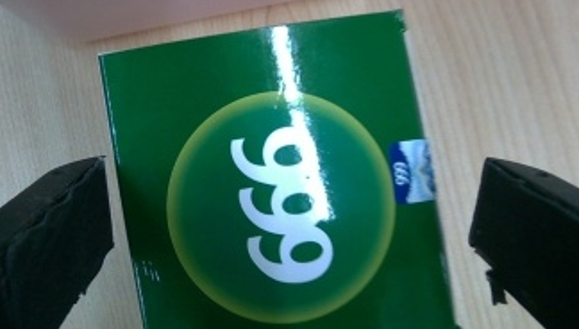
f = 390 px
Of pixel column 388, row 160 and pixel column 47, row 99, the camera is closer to pixel column 388, row 160.
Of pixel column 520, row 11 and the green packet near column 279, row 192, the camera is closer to the green packet near column 279, row 192.
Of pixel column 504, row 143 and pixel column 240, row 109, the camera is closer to pixel column 240, row 109.
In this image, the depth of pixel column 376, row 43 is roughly 0.095 m.
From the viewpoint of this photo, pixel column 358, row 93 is 0.095 m away.
